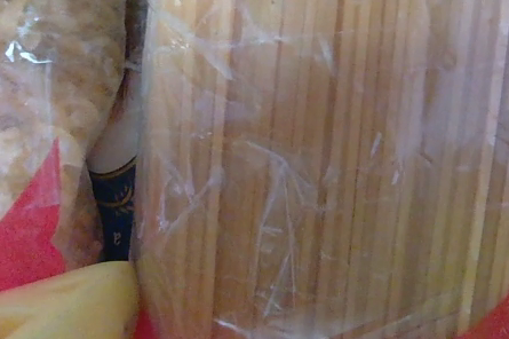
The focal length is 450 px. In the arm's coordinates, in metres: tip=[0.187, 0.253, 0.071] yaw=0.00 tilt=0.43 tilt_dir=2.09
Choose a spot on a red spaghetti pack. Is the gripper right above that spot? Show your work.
Red spaghetti pack: pixel (373, 115)
Where the gripper would land: (327, 278)
Gap right in the picture ≈ 0.012 m
Gap up in the picture ≈ 0.035 m
Picture right, in the arm's axes = (cos(yaw), sin(yaw)) = (cos(0.00), sin(0.00)) = (1.000, 0.000)
Picture up, in the arm's axes = (-sin(yaw), cos(yaw)) = (0.000, 1.000)
Move = gap right * picture right + gap up * picture up = 0.012 * (1.000, 0.000) + 0.035 * (0.000, 1.000) = (0.012, 0.035) m
Goal = tip + move = (0.187, 0.253) + (0.012, 0.035) = (0.199, 0.288) m
Length of the move = sqrt(0.012^2 + 0.035^2) = 0.037 m
Lined up (within 0.02 m)? 0.037 >= 0.02, so no
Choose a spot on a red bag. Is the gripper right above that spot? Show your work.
Red bag: pixel (18, 34)
Where the gripper would land: (327, 278)
Gap right in the picture ≈ -0.055 m
Gap up in the picture ≈ 0.052 m
Picture right, in the arm's axes = (cos(yaw), sin(yaw)) = (cos(0.00), sin(0.00)) = (1.000, 0.000)
Picture up, in the arm's axes = (-sin(yaw), cos(yaw)) = (0.000, 1.000)
Move = gap right * picture right + gap up * picture up = -0.055 * (1.000, 0.000) + 0.052 * (0.000, 1.000) = (-0.055, 0.052) m
Goal = tip + move = (0.187, 0.253) + (-0.055, 0.052) = (0.132, 0.305) m
Length of the move = sqrt((-0.055)^2 + 0.052^2) = 0.076 m
Lined up (within 0.02 m)? 0.076 >= 0.02, so no
